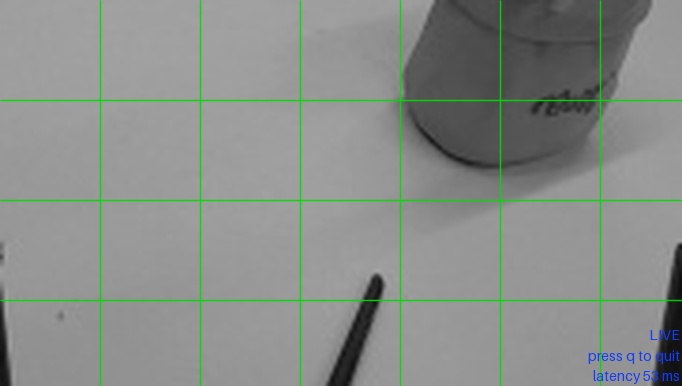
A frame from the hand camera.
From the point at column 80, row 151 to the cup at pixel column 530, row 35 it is 0.176 m.
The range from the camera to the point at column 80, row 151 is 0.318 m.
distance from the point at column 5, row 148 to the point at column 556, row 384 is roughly 0.222 m
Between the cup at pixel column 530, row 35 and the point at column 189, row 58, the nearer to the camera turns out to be the cup at pixel column 530, row 35.
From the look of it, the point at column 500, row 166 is 0.346 m from the camera.
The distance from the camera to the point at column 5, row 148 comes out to 0.312 m.
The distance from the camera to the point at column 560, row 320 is 0.288 m.
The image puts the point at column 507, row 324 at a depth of 0.283 m.
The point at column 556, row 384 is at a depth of 0.267 m.
